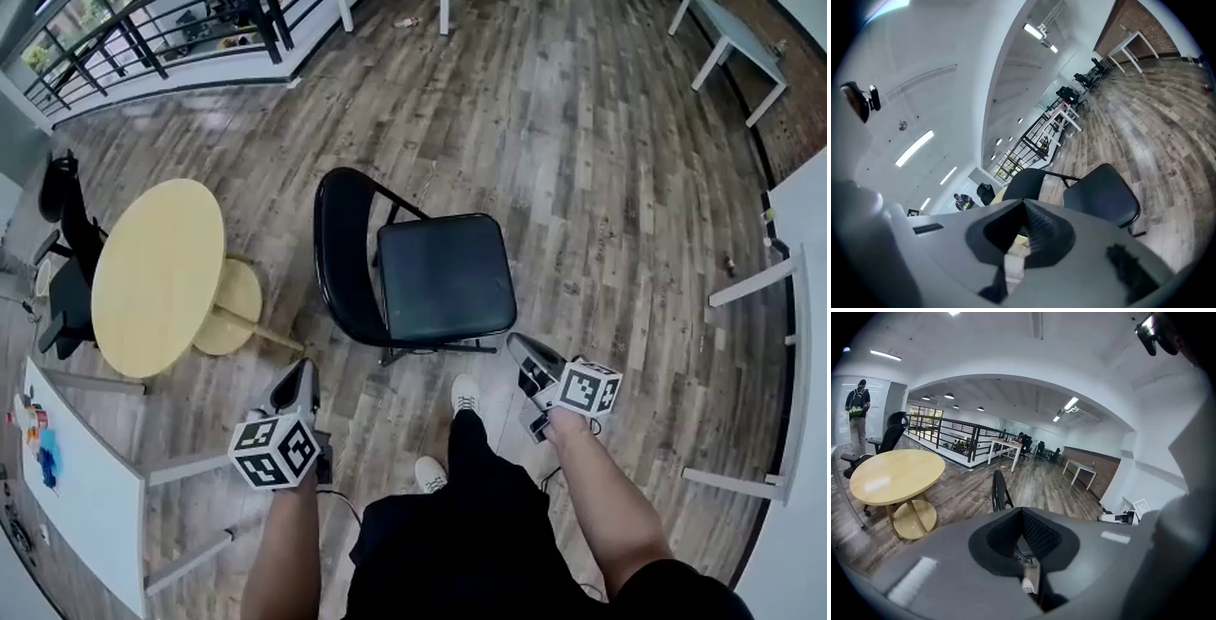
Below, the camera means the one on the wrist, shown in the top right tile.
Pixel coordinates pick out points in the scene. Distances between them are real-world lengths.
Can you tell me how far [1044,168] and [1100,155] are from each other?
4.801 feet

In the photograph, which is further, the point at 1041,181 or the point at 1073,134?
the point at 1073,134

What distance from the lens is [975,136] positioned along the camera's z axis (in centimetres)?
324.2

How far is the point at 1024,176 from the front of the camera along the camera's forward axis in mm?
569

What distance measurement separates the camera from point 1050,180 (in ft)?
5.61

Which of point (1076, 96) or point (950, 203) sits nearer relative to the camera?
point (1076, 96)

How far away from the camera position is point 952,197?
402.1cm

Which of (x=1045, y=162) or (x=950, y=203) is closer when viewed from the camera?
(x=1045, y=162)

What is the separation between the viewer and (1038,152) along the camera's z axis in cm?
236.8

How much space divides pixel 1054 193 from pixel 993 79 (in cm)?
237.5

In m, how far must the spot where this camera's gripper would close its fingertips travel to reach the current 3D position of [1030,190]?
0.43

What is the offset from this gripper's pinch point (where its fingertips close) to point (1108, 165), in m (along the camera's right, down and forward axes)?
(0.516, 0.013, 0.333)

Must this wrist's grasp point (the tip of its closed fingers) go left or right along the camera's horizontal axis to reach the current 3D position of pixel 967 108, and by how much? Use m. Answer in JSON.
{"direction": "left", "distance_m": 1.799}

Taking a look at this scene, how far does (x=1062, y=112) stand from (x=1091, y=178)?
181.7 centimetres

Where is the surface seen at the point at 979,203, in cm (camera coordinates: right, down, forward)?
(-268.0, 286.3, 461.4)

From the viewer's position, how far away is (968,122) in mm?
2825

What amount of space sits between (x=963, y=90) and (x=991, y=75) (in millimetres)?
1210

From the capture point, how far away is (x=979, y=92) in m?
1.71

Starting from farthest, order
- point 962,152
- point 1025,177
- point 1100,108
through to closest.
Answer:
point 962,152, point 1100,108, point 1025,177

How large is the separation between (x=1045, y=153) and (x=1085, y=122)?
1335mm

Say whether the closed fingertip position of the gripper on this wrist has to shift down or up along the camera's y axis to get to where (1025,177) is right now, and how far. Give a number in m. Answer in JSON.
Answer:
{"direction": "down", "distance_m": 0.089}

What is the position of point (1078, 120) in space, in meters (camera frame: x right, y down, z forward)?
(1.671, -1.085, 2.502)

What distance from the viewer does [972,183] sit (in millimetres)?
4927

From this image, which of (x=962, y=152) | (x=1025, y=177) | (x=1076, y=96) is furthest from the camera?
(x=962, y=152)

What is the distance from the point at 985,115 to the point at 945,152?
10.943 ft

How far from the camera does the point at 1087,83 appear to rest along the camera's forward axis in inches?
118.09

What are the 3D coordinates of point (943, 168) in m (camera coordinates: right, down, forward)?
(-4.577, 0.763, 3.973)
